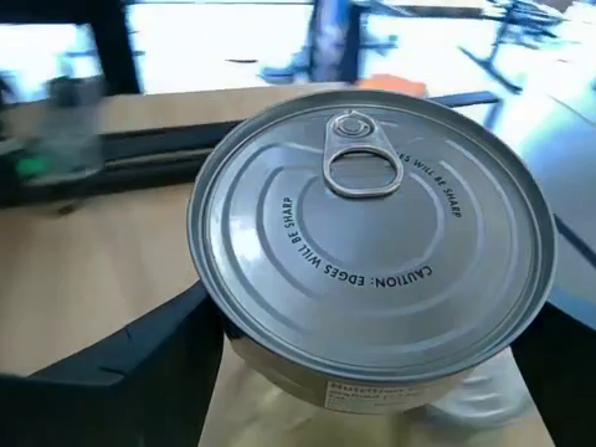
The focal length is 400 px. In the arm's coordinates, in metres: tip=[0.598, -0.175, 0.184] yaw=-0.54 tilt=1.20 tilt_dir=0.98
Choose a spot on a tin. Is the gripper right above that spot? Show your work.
Tin: pixel (371, 248)
Spot straight below the gripper: (368, 292)
Offset right in the picture ≈ -0.005 m
Offset up in the picture ≈ -0.008 m, ignoring height (the point only appears above the landing spot because of the viewpoint)
Picture right, in the arm's axes = (cos(yaw), sin(yaw)) = (cos(-0.54), sin(-0.54)) = (0.858, -0.514)
Picture up, in the arm's axes = (-sin(yaw), cos(yaw)) = (0.514, 0.858)
Move = offset right * picture right + offset up * picture up = -0.005 * (0.858, -0.514) + (-0.008) * (0.514, 0.858) = (-0.008, -0.004) m
New position = tip + move = (0.598, -0.175) + (-0.008, -0.004) = (0.590, -0.179) m
Distance to move = sqrt((-0.008)^2 + (-0.004)^2) = 0.009 m
Lined up (within 0.02 m)? 0.009 < 0.02, so yes
